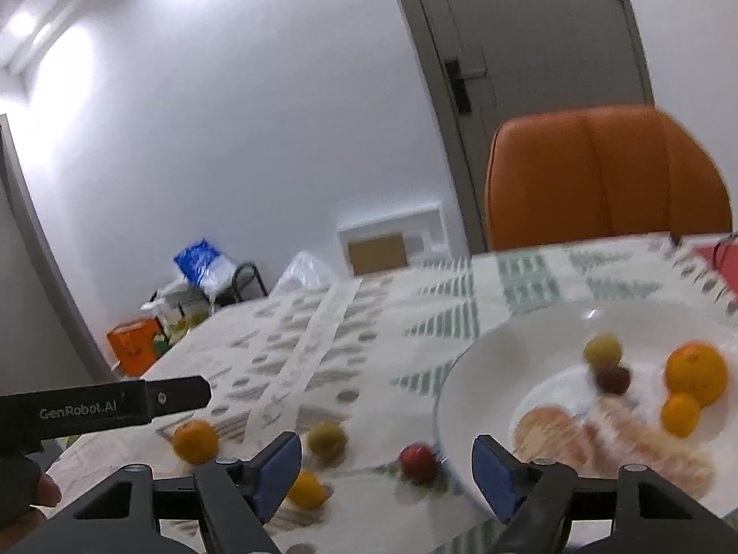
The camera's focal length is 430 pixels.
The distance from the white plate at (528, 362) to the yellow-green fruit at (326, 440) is 0.15 m.
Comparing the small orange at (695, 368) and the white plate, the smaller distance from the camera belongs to the small orange.
